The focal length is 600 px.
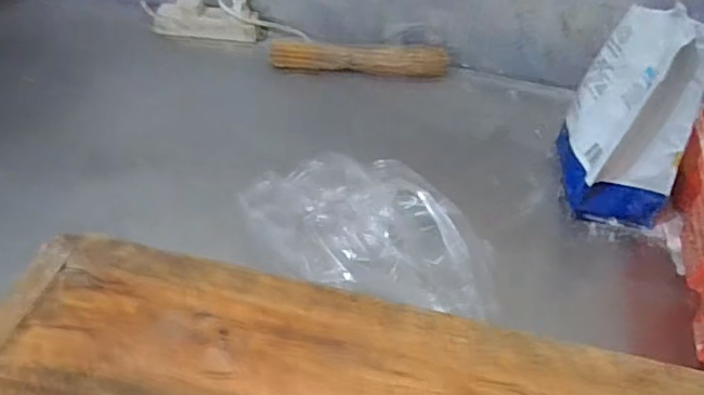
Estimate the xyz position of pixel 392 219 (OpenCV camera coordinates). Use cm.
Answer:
(4.5, 2.4, 66.8)

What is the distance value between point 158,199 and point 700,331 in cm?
67.7

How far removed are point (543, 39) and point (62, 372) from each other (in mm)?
838

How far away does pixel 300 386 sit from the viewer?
0.55m

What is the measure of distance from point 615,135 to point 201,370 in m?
0.58

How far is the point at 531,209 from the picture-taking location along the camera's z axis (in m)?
0.84

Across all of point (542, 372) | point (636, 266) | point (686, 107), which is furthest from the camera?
point (636, 266)

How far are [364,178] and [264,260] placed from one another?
0.489ft

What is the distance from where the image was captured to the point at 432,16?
1.00 m

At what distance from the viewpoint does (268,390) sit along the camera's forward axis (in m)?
0.55

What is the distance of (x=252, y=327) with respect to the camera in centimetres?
59.1

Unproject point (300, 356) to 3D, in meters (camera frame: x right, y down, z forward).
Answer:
(-0.049, 0.151, 0.573)

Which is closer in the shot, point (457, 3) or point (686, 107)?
point (686, 107)

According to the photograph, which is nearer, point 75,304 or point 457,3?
point 75,304

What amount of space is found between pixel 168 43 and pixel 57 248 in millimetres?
524

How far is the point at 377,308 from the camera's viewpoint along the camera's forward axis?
61.1 cm

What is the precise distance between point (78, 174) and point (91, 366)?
1.114 feet

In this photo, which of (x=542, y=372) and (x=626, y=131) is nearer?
(x=542, y=372)

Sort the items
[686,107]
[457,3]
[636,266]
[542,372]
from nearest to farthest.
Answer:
[542,372] → [686,107] → [636,266] → [457,3]

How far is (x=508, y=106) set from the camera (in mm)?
1009

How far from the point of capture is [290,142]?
1011 mm

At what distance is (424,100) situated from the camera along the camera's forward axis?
1030 millimetres

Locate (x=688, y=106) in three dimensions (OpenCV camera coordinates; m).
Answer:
(0.405, -0.109, 0.718)
